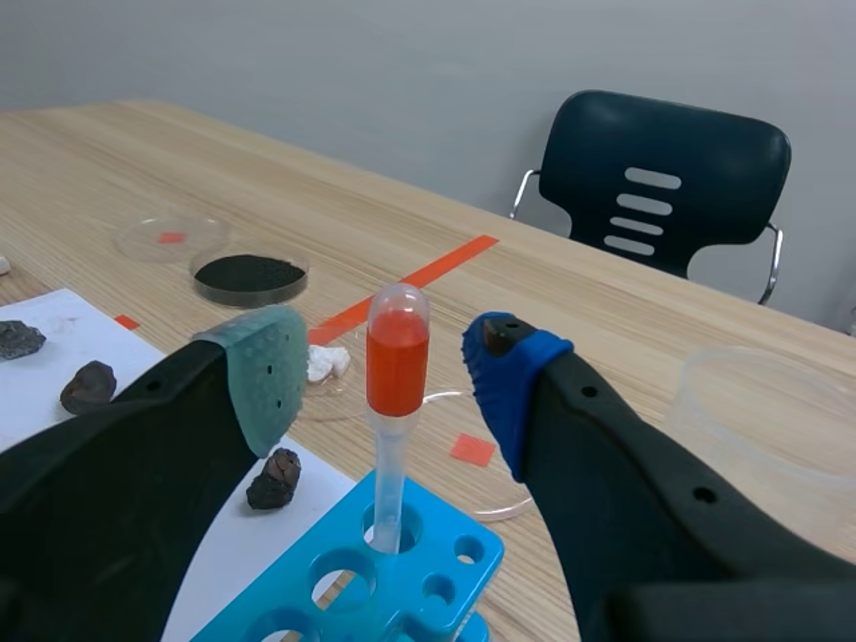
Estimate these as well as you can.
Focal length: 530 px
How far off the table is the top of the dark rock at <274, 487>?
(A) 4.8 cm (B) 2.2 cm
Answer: (B) 2.2 cm
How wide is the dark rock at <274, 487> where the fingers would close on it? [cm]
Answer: 1.7 cm
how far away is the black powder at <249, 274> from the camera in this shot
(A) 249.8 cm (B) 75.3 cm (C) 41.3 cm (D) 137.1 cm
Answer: (C) 41.3 cm
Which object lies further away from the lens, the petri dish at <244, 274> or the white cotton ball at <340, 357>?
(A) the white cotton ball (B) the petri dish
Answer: (B) the petri dish
